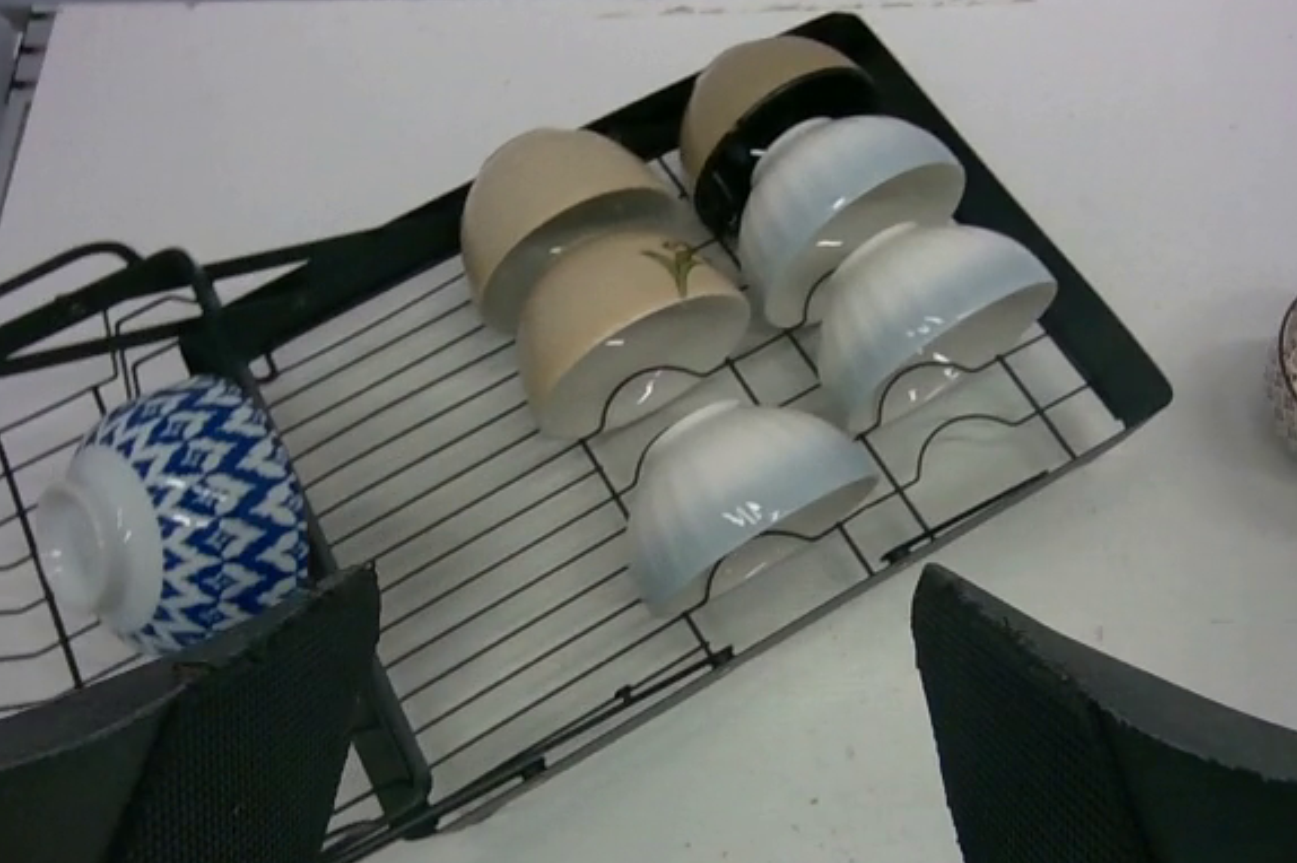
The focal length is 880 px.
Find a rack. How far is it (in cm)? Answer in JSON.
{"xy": [520, 651], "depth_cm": 45.0}
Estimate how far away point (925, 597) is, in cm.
13.9
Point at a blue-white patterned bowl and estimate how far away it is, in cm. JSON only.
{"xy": [168, 527], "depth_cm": 30.2}
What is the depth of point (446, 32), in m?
0.583
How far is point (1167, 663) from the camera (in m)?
0.446
